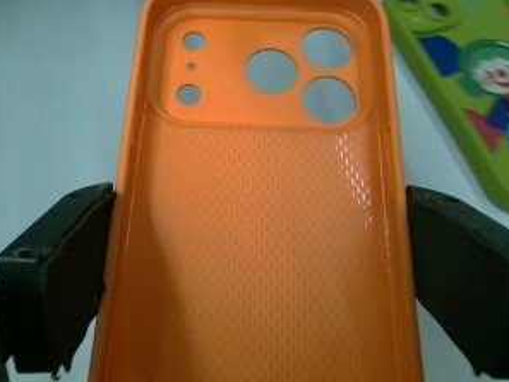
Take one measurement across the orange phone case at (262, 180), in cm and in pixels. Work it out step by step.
True span ≈ 6.7 cm
Endpoints: (117, 180), (403, 180)
Apparent span = 403 - 117 = 286 px
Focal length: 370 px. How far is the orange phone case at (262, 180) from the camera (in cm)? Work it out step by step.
Depth = focal length · true span / apparent span = 370 · 6.7 / 286 = 8.7 cm
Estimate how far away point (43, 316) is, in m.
0.058
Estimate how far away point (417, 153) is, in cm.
19.5
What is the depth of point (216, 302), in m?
0.083
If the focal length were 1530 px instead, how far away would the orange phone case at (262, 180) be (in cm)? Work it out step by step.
Depth = focal length · true span / apparent span = 1530 · 6.7 / 286 = 35.8 cm
